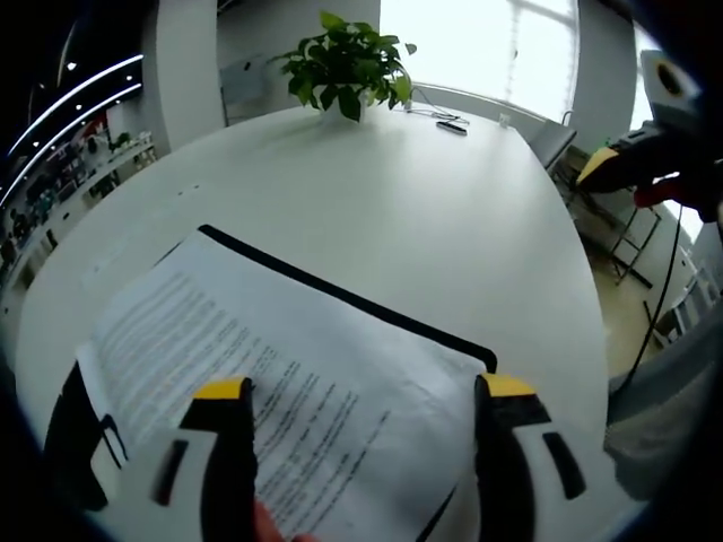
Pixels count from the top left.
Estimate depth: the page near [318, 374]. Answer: Its depth is about 12 centimeters.
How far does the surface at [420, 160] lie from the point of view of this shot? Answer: I'd estimate 38 centimeters.
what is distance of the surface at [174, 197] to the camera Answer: I'd say 30 centimeters.
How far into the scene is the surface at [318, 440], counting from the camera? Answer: Roughly 9 centimeters.
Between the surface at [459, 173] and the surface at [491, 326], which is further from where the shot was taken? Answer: The surface at [459, 173] sits farther back.
